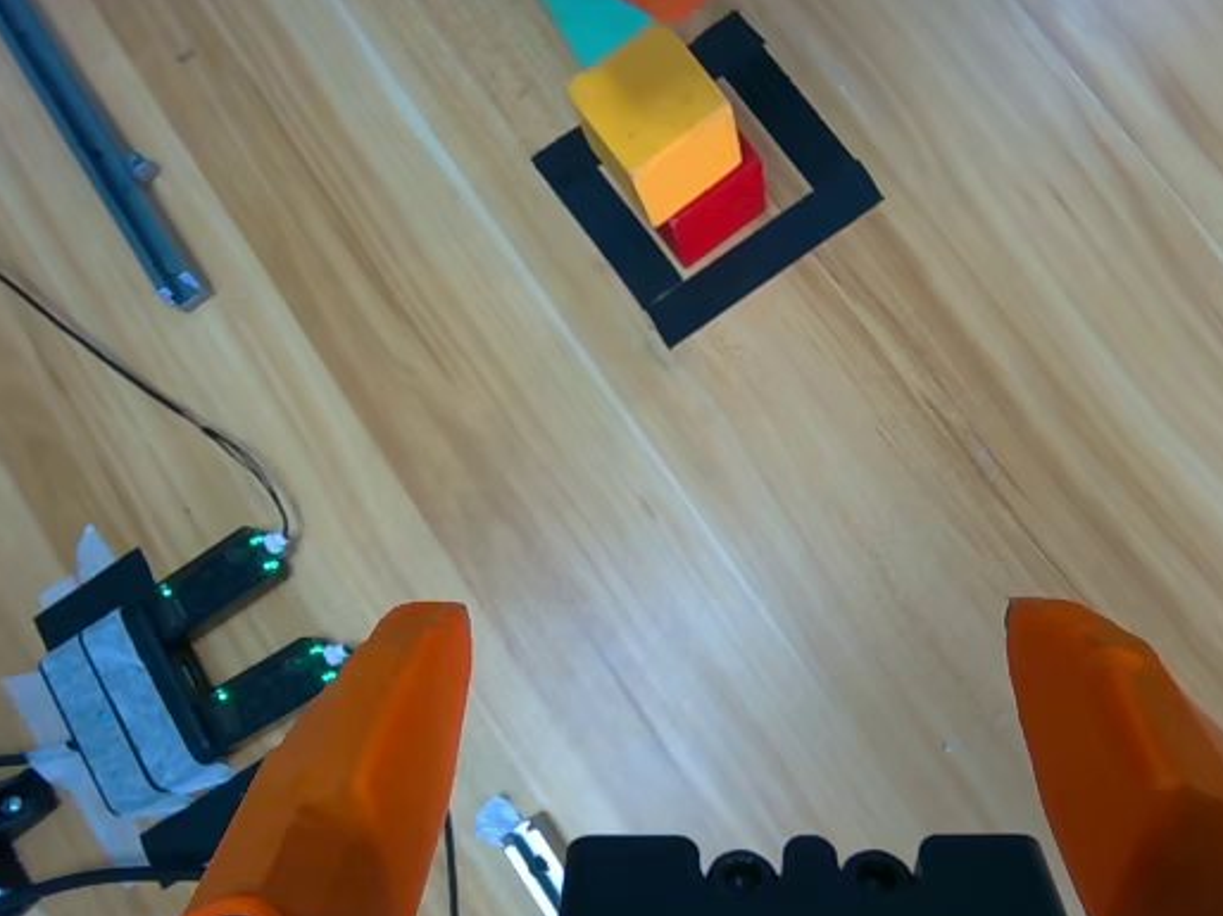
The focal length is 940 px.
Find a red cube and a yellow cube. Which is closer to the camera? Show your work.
Red cube: at (717, 210), depth ~ 34.4 cm
Yellow cube: at (653, 113), depth ~ 29.9 cm
Depths: 29.9 < 34.4
Closer to the camera: yellow cube
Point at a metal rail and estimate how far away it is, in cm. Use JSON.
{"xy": [86, 146], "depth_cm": 38.9}
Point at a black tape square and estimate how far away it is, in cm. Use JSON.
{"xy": [805, 224], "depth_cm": 36.5}
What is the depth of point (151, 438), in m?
0.391
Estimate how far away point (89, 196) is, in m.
0.404
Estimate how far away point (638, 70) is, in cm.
30.0
